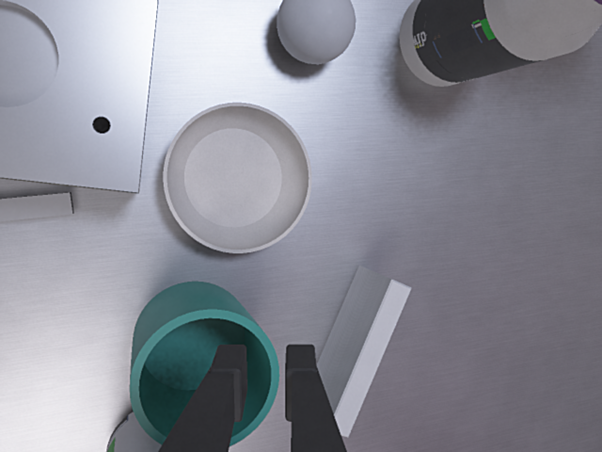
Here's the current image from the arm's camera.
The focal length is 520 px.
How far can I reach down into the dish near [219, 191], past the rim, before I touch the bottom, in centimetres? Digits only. 2
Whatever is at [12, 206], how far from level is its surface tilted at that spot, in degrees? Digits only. 0
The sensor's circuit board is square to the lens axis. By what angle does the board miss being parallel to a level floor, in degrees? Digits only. 18
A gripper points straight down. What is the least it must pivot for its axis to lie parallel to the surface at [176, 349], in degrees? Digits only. 90
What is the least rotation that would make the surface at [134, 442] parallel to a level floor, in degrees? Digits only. 90
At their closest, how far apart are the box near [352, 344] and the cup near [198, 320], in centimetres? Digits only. 4
